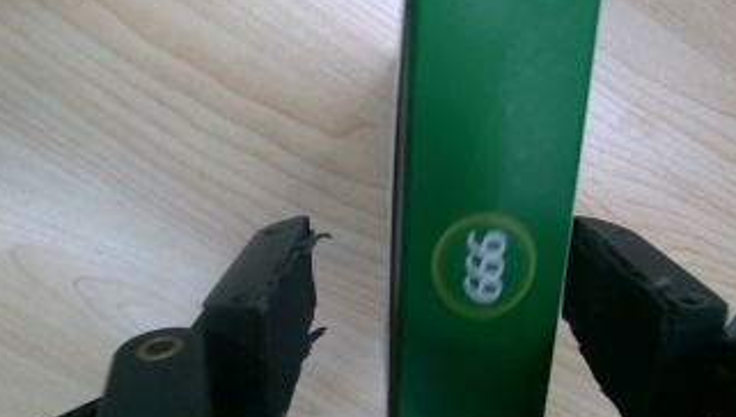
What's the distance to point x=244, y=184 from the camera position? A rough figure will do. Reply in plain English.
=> Point x=244, y=184 sits 9 in from the camera.
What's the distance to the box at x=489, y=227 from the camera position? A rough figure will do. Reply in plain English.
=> The box at x=489, y=227 sits 3 in from the camera.
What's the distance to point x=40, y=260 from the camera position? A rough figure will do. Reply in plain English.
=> Point x=40, y=260 sits 9 in from the camera.
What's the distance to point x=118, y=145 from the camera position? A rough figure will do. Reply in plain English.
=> Point x=118, y=145 sits 9 in from the camera.
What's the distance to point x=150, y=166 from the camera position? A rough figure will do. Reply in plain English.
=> Point x=150, y=166 sits 9 in from the camera.
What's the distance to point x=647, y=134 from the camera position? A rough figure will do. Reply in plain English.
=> Point x=647, y=134 sits 8 in from the camera.
